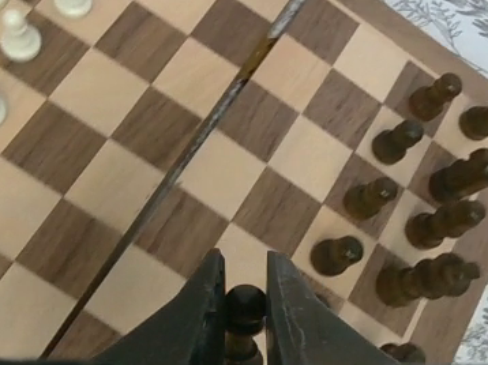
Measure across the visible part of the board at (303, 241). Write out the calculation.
Physical size ≈ 14.0 cm
Endpoints: (192, 161), (453, 351)
Size in pixels = √((453 − 192)² + (351 − 161)²) = 323 px
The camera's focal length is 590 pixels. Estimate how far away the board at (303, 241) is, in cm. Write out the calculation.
Distance from the camera = focal length × physical size / size in pixels = 590 × 14.0 / 323 = 25.6 cm
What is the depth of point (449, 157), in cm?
28.3
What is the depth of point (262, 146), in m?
0.258
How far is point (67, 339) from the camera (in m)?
0.216
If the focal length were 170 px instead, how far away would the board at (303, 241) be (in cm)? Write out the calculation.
Distance from the camera = focal length × physical size / size in pixels = 170 × 14.0 / 323 = 7.4 cm
